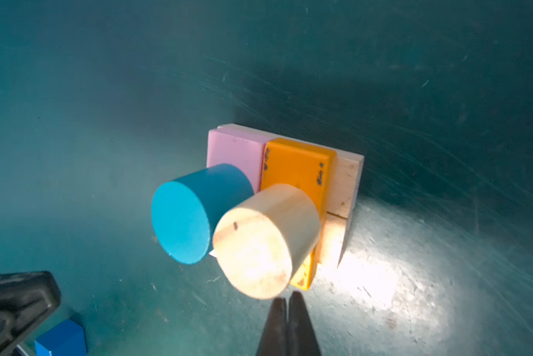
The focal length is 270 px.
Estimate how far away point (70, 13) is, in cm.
19.9
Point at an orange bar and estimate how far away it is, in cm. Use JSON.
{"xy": [297, 163], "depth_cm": 10.8}
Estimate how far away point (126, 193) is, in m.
0.20
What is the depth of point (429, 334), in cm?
12.3
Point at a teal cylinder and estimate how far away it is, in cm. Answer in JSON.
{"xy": [192, 201], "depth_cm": 9.3}
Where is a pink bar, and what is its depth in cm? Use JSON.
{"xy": [236, 147], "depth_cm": 11.9}
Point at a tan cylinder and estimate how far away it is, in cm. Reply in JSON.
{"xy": [266, 236], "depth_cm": 8.3}
